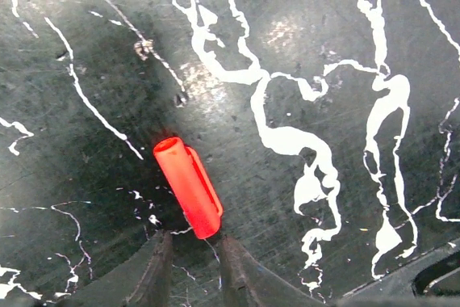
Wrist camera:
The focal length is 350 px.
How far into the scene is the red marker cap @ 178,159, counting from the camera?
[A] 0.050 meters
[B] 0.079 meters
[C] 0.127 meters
C
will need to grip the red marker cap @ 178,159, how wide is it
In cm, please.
1.4 centimeters
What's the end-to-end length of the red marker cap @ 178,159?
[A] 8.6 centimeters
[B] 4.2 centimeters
B
